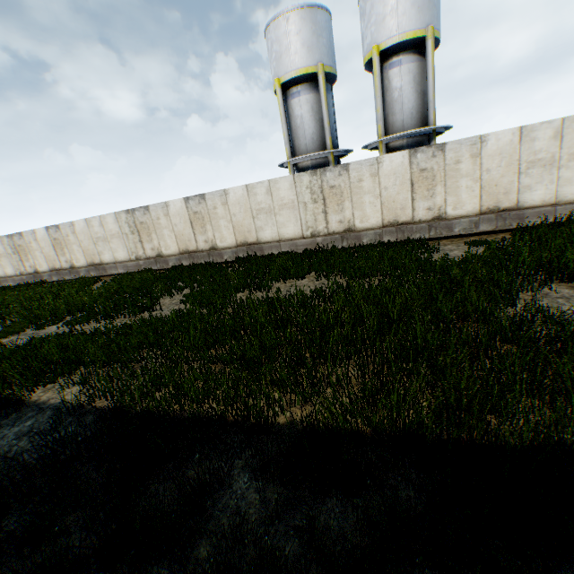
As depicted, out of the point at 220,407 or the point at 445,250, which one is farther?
the point at 445,250

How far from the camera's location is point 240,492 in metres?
2.92

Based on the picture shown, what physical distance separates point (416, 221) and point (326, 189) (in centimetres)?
416

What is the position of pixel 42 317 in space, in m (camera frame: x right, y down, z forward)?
(-9.09, 1.15, 10.67)

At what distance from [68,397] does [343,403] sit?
505 cm

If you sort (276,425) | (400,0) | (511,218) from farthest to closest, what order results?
(400,0)
(511,218)
(276,425)

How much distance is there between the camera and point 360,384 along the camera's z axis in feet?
13.8

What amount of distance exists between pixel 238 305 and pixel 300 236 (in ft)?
22.5

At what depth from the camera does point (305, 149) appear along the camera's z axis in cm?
1839

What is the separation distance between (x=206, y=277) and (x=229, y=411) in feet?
30.7

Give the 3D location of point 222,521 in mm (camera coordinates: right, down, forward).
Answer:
(-598, 2188, 2678)

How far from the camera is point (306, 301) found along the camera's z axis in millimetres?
6906

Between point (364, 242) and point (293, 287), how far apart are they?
17.8ft

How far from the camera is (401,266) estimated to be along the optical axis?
8914 mm

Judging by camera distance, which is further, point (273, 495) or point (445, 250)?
point (445, 250)

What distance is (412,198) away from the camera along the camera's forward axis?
1205 centimetres

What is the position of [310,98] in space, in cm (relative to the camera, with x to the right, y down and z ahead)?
(144, -1147, 1744)

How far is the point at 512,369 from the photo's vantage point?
137 inches

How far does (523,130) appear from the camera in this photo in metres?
10.3

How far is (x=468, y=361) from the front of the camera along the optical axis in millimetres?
3674

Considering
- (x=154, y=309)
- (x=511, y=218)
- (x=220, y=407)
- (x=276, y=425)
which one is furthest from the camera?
(x=511, y=218)

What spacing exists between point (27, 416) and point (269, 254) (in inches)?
424

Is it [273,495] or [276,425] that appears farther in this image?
[276,425]
